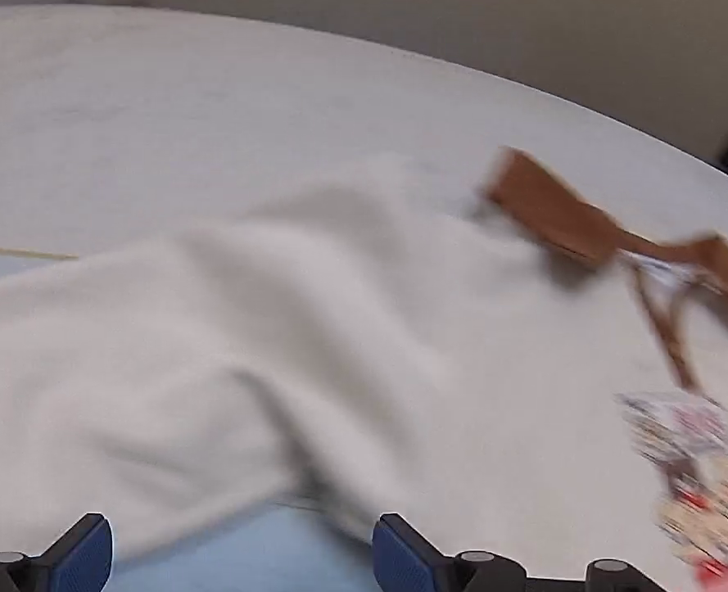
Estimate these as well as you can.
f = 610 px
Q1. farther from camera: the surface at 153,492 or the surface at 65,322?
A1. The surface at 65,322.

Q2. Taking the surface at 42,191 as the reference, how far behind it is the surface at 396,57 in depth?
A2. Approx. 0.203 meters.

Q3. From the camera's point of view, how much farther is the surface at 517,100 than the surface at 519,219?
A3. Approx. 0.168 meters.

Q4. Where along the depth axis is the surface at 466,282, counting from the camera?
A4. Approx. 0.330 meters.

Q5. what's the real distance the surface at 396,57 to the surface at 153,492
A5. Approx. 0.417 meters.

